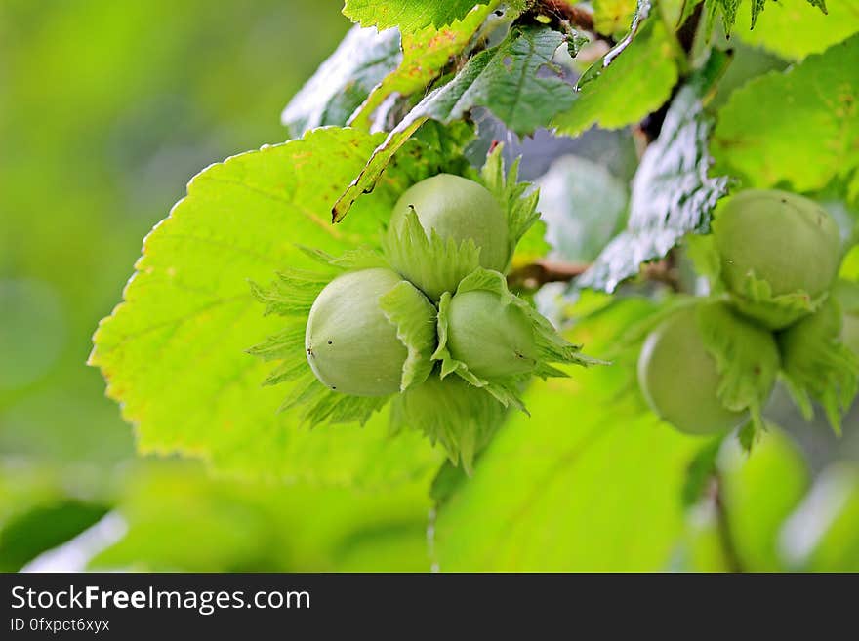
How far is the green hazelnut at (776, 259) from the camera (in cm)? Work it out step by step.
Endpoints: (776, 189), (776, 328)
True span ≈ 2.2 cm
Span in pixels = 328 - 189 = 139 px
Focal length ≈ 3210 px
Depth = focal length × true span / span in pixels = 3210 × 2.2 / 139 = 50.8 cm
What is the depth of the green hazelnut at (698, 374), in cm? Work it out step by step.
Endpoints: (637, 364), (750, 407)
True span ≈ 1.9 cm
Span in pixels = √((750 - 637)² + (407 - 364)²) = 121 px
Depth = focal length × true span / span in pixels = 3210 × 1.9 / 121 = 50.4 cm
